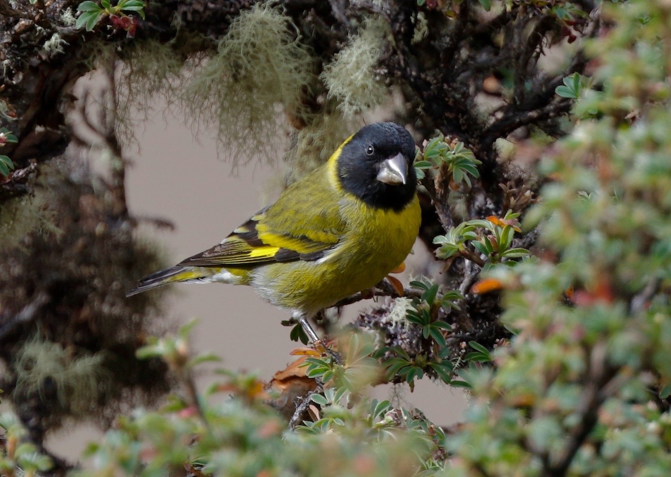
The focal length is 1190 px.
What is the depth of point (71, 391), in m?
0.432
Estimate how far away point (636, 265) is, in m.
0.226
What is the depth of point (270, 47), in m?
0.392
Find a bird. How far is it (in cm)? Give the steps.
Location: (320, 231)
Opposite edges: (127, 295), (415, 174)
Size in pixels = sqrt((415 - 127)^2 + (295 - 174)^2) = 312 px
Physical size: about 11.0 cm
Depth = focal length * physical size / size in pixels = 1190 * 11.0 / 312 = 42.0 cm
